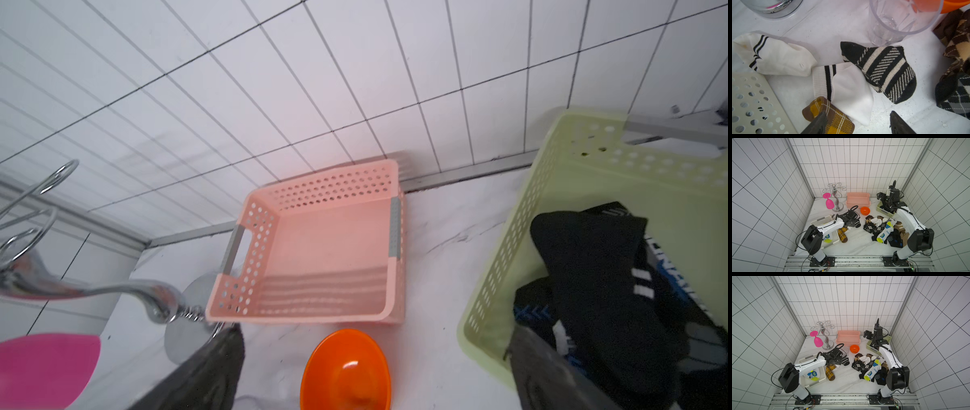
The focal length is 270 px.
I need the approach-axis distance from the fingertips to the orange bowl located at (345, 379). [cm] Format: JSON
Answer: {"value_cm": 14.0}
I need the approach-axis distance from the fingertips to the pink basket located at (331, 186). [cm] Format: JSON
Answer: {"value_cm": 35.9}
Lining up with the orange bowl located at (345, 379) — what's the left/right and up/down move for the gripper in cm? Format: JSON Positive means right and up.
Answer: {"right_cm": -4.0, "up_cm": -26.2}
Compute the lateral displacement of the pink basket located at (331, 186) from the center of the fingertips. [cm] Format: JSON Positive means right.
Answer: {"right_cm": -8.1}
